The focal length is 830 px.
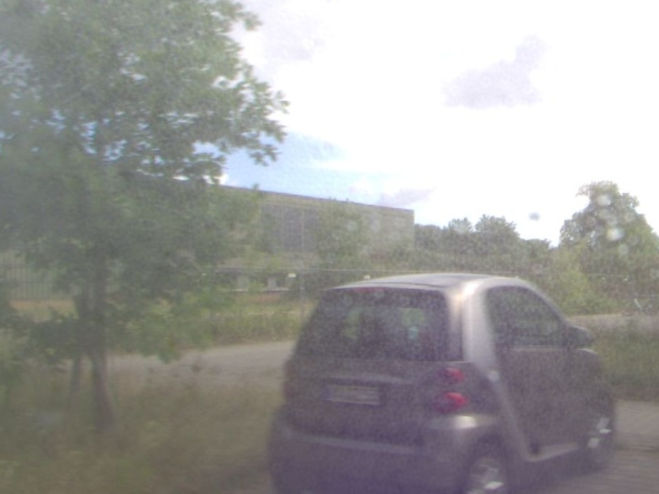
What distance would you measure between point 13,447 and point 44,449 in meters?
0.42

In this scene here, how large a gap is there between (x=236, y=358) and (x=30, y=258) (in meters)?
8.71

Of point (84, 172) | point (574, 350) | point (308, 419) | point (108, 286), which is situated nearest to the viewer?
point (308, 419)

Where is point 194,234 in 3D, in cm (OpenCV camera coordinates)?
(-115, -9, 762)

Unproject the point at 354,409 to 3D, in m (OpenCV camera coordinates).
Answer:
(0.16, 0.97, 5.09)

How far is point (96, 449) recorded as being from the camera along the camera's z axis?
23.2ft

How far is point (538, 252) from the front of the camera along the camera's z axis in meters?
77.0

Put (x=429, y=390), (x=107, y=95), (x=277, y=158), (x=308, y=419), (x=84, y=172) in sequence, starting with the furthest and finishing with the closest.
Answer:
(x=277, y=158) > (x=107, y=95) > (x=84, y=172) > (x=308, y=419) > (x=429, y=390)

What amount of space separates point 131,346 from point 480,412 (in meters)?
3.65

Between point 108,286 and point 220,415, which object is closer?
point 108,286

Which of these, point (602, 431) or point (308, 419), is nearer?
point (308, 419)

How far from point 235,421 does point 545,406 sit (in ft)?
12.1

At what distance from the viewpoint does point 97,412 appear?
768 cm

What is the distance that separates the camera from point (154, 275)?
7.35m

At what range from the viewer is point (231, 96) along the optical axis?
742 cm

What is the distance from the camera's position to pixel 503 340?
5079mm

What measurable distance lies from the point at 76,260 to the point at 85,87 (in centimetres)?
176

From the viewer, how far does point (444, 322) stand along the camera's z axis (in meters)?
4.87

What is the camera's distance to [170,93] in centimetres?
731

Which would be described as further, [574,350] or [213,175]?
[213,175]

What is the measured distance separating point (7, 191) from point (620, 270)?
6760 centimetres

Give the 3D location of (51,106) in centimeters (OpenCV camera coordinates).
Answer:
(-230, -113, 756)

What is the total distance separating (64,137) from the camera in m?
7.07
